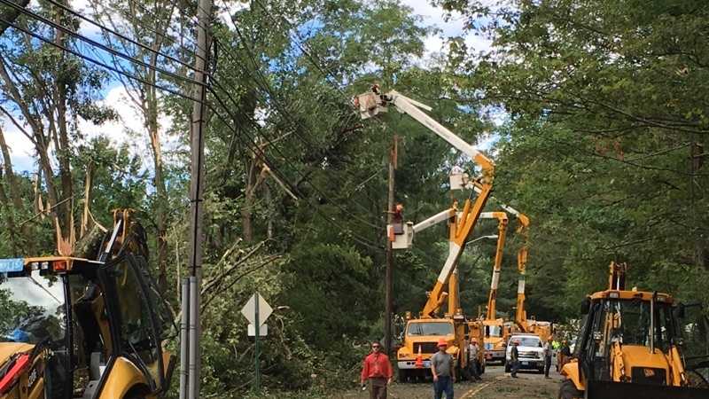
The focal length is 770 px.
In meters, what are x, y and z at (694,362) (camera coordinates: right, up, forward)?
(8.27, -3.96, 18.83)

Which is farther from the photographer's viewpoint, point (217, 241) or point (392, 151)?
point (392, 151)

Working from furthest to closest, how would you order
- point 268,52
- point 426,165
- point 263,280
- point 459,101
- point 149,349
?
point 426,165 > point 268,52 > point 263,280 > point 459,101 > point 149,349

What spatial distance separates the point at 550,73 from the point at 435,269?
36674 mm

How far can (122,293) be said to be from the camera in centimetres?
909

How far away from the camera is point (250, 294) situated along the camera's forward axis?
22.0 metres

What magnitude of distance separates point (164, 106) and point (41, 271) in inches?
712

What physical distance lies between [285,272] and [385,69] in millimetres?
13490

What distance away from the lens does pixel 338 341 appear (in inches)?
1303

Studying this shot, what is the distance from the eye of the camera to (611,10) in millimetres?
12695

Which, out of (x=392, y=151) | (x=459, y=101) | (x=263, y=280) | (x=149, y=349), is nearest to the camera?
(x=149, y=349)

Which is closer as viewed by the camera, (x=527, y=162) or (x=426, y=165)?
(x=527, y=162)

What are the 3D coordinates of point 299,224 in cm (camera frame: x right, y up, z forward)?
(-218, -101, 3089)

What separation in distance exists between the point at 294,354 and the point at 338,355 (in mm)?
6760

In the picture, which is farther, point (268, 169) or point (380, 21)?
point (380, 21)

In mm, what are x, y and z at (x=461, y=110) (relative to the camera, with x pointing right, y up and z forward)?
(2504, 2089, 18141)

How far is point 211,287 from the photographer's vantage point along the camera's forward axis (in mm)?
20188

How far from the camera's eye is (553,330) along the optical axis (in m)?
43.9

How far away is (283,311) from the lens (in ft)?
85.7

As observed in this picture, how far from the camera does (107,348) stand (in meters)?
8.88

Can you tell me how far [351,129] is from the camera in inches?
1168

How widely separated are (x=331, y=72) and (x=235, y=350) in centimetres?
1101

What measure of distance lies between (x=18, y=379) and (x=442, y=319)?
22.6m
